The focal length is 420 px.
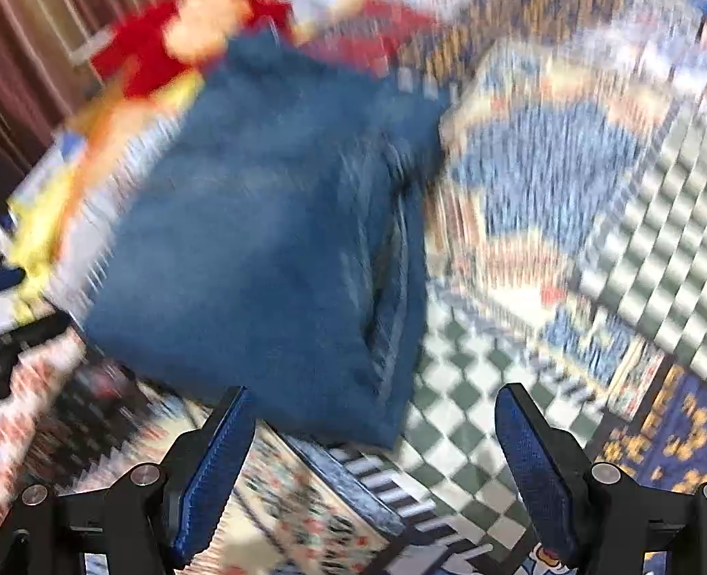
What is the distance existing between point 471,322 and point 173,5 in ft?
2.178

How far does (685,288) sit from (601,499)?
19.5 cm

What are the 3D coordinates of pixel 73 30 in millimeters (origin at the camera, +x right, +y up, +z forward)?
(-1067, 944, 1062)

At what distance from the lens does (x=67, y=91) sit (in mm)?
1169

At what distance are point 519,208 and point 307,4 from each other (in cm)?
60.8

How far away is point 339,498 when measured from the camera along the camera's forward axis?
162 millimetres

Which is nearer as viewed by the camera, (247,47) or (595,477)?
(595,477)

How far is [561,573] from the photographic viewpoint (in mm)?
123

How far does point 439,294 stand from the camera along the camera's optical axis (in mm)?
225

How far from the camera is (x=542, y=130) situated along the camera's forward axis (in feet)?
0.848

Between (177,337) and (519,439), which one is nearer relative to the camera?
(519,439)

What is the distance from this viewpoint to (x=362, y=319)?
172 mm

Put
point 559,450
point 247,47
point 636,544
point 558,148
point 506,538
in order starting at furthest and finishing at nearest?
point 247,47 → point 558,148 → point 506,538 → point 559,450 → point 636,544

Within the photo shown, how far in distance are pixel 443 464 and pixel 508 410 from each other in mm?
75

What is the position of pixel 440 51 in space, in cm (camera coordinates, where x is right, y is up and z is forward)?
(8.3, 23.2, 35.5)

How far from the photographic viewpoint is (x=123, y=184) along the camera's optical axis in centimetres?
34.0

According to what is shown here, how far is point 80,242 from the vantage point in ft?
1.116

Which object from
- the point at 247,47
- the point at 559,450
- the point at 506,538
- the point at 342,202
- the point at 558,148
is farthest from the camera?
the point at 247,47

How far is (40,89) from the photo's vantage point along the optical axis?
1.084 m

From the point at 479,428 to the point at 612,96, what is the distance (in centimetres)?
26.7

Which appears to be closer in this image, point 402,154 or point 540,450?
point 540,450

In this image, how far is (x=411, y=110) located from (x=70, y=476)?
34.5cm

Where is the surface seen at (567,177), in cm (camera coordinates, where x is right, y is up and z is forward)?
(13.9, 7.1, 23.9)
